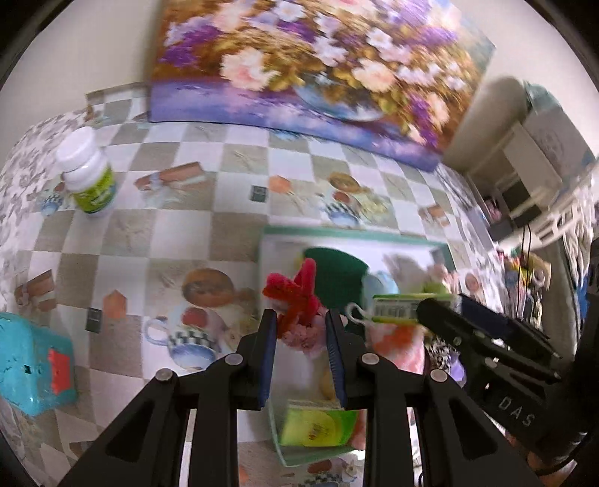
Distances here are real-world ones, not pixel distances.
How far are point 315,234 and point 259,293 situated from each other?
0.287 feet

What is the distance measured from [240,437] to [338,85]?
480mm

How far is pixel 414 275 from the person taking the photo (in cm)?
30.1

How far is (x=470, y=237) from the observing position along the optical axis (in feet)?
1.35

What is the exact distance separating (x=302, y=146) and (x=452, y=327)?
0.33 m

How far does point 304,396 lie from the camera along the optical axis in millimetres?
195

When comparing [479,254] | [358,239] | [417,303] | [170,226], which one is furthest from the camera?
[479,254]

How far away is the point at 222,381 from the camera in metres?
0.06

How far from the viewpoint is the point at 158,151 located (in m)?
0.26

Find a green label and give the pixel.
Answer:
[96,194]

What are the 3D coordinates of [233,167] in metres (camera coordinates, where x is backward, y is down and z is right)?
(-0.283, -0.121, -0.087)

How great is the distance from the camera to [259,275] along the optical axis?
0.759ft

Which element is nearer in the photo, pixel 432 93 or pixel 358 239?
pixel 358 239

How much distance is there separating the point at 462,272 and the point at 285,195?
1.140 feet

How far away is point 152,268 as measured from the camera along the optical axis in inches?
7.96

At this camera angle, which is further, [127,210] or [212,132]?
[212,132]

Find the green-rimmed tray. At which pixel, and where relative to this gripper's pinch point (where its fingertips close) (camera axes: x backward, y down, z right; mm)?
[337, 234], offset (-124, -61, 44)

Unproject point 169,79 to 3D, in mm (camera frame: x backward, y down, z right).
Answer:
(-228, -272, -197)

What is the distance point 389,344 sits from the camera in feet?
0.58
